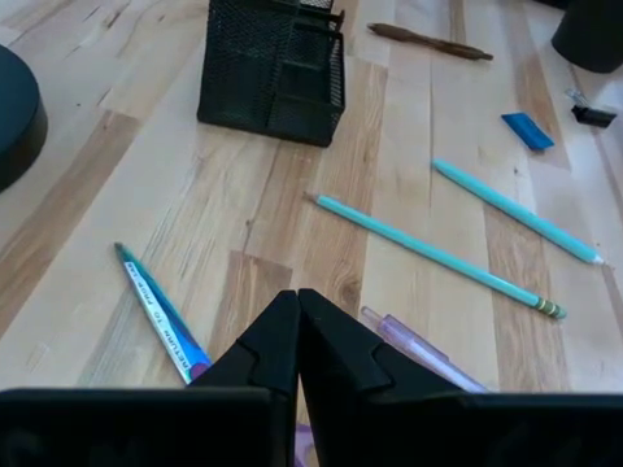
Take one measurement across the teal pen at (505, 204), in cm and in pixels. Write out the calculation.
True size ≈ 14.1 cm
Opposite edges: (434, 161), (601, 263)
Size in pixels = √((601 - 434)² + (263 - 161)²) = 196 px
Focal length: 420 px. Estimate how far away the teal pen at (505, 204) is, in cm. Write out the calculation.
Depth = focal length · true size / size in pixels = 420 · 14.1 / 196 = 30.2 cm
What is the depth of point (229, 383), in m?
0.061
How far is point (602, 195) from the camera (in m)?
0.358
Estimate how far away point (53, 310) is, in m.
0.217
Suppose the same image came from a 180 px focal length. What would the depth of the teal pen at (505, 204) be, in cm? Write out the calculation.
Depth = focal length · true size / size in pixels = 180 · 14.1 / 196 = 12.9 cm
